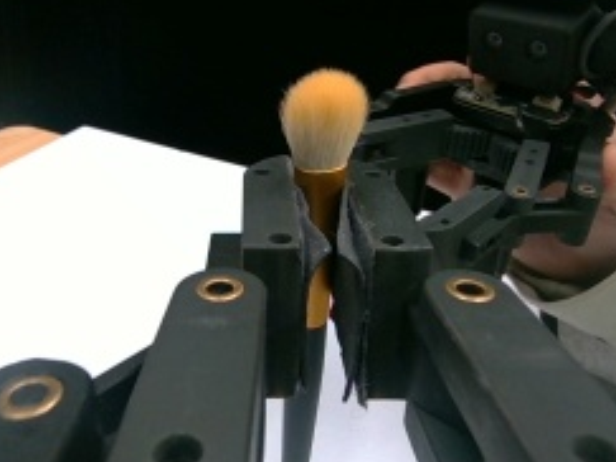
- more distant of the makeup brush at (320, 163) / pixel (59, 13): pixel (59, 13)
- depth reading for pixel (112, 34): 44.9 in
- closer to viewer pixel (168, 135) vs pixel (531, 112): pixel (531, 112)
- point-to-point distance the makeup brush at (320, 163)–pixel (579, 148): 5.8 in
